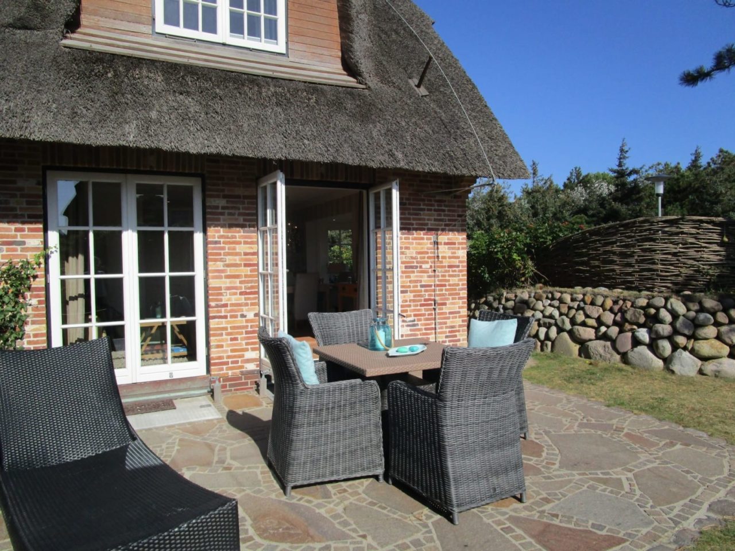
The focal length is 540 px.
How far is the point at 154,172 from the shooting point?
5.23 meters

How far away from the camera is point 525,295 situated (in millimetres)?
8828

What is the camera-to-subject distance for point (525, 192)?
21.0 metres

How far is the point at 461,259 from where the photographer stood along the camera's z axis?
22.4 feet

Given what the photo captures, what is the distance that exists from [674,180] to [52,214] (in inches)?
991

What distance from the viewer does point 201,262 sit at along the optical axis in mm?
5492

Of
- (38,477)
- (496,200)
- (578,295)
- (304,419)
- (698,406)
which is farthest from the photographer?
(496,200)

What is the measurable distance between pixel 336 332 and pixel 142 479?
2457 millimetres

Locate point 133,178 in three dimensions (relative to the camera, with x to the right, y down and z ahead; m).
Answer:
(-2.26, -0.94, 5.20)

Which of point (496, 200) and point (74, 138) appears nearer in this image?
point (74, 138)

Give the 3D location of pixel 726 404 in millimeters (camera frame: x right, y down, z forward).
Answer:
(3434, 1238, 5137)

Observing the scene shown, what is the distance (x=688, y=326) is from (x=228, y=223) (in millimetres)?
5549

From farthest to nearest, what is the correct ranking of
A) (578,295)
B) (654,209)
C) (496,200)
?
(654,209), (496,200), (578,295)

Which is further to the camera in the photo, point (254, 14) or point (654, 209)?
point (654, 209)

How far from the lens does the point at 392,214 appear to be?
5781 mm

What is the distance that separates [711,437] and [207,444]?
3.96 meters

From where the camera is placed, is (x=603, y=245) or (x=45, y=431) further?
(x=603, y=245)

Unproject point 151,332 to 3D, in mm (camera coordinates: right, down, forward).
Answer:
(-2157, 566, 5375)

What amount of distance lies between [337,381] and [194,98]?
318 cm

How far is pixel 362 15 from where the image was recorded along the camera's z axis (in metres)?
6.50

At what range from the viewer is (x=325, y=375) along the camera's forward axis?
163 inches

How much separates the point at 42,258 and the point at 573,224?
27.9ft

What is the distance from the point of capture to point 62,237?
16.3 ft
